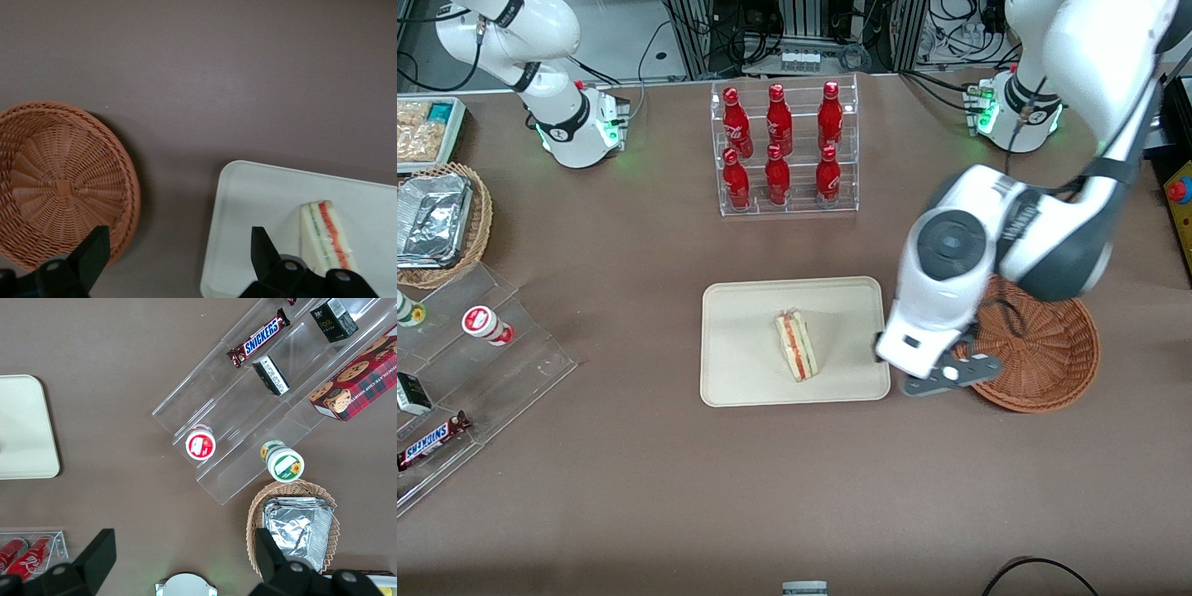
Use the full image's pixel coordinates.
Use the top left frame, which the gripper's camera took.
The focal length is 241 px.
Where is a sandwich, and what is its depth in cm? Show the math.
Position in the image: (326, 236)
Endpoints: (300, 246), (345, 233)
Size in pixels = √((345 - 300)² + (246 - 233)²) = 47 px
True size ≈ 7.6 cm
Depth = focal length · true size / size in pixels = 241 · 7.6 / 47 = 39.0 cm
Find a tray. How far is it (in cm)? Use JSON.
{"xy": [261, 212], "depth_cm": 40.8}
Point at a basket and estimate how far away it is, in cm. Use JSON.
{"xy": [62, 187], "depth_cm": 42.1}
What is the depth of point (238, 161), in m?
0.394
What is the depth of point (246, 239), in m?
0.416
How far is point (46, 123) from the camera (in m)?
0.401
